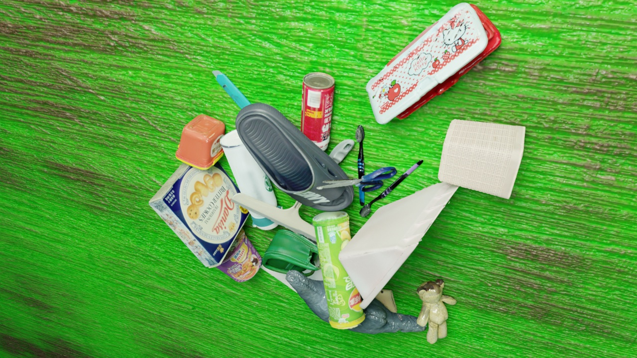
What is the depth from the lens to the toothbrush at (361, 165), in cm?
85.3
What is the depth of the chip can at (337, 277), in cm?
88.4
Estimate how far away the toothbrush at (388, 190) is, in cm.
86.1
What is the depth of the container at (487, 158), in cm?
71.4
